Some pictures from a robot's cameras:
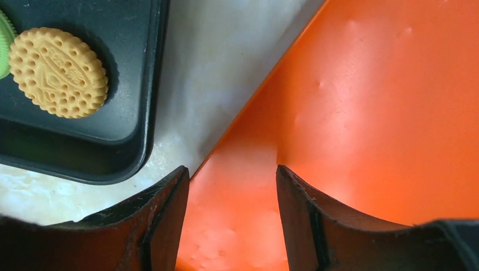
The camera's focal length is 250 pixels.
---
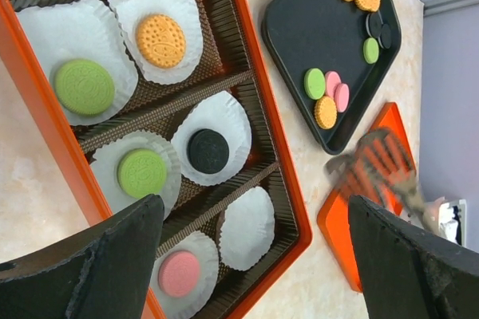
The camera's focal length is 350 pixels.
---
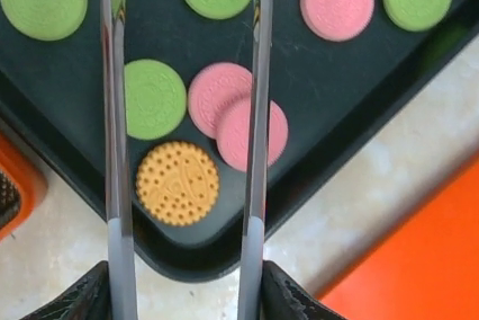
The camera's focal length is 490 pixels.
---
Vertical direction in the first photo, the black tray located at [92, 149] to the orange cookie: up.
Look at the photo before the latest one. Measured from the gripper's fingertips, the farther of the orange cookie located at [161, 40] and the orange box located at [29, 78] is the orange cookie.
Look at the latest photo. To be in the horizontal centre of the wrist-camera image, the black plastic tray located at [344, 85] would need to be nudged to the left.
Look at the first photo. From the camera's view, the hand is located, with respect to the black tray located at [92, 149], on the right.
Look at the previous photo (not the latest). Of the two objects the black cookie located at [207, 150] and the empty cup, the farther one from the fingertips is the empty cup.
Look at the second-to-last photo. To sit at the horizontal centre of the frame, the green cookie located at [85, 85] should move right.
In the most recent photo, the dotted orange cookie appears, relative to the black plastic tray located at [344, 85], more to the left.
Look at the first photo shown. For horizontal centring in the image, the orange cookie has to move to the right.
